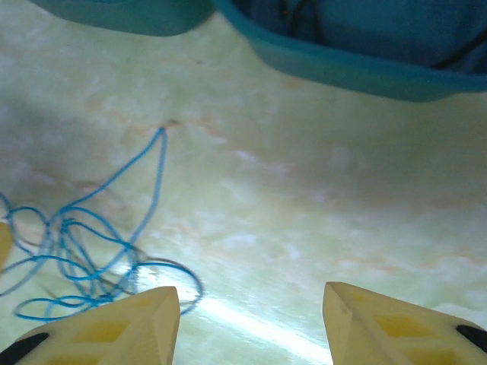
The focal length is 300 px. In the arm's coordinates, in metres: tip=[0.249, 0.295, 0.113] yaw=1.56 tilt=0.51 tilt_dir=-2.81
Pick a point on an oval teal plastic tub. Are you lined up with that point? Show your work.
Oval teal plastic tub: at (301, 58)
Spot straight below the gripper: (278, 246)
Offset right in the image ≈ 0.017 m
Offset up in the image ≈ 0.091 m
Image right, in the arm's axes = (cos(yaw), sin(yaw)) = (cos(1.56), sin(1.56)) = (0.011, 1.000)
Image up, in the arm's axes = (-sin(yaw), cos(yaw)) = (-1.000, 0.011)
Move = offset right × image right + offset up × image up = 0.017 × (0.011, 1.000) + 0.091 × (-1.000, 0.011) = (-0.091, 0.018) m
Target = tip + move = (0.249, 0.295) + (-0.091, 0.018) = (0.158, 0.313) m
Length of the move = √((-0.091)² + 0.018²) = 0.093 m
Lined up (within 0.02 m)? 0.093 ≥ 0.02, so no
